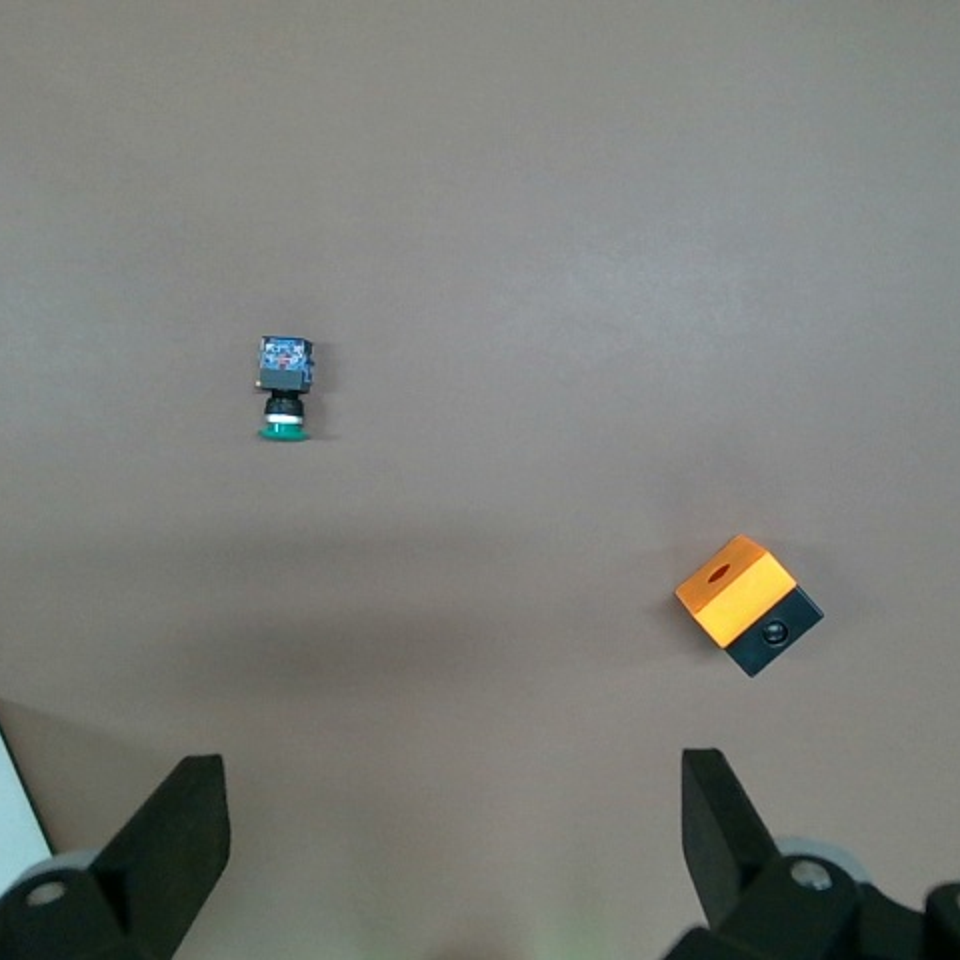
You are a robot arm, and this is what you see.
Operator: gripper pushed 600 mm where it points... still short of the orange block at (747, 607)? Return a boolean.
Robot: False
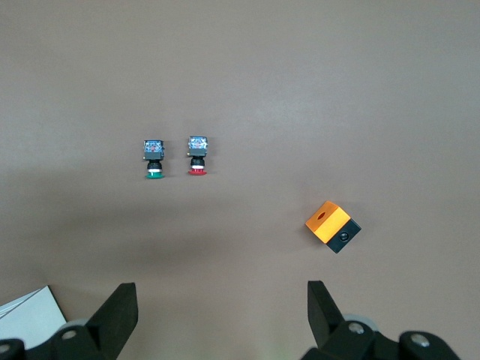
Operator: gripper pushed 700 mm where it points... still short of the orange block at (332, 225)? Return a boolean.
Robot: False
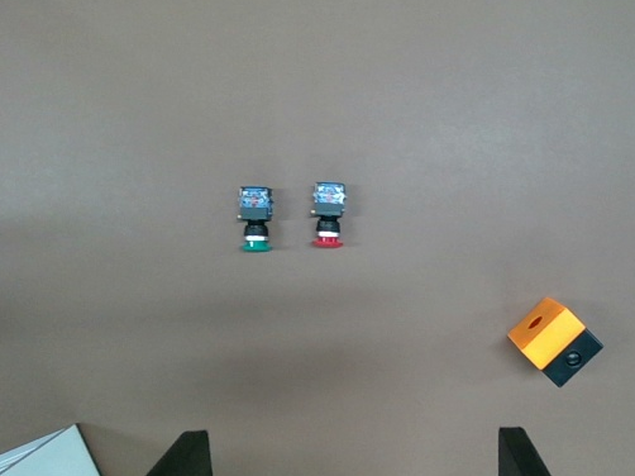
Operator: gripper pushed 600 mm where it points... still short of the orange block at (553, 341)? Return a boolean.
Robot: False
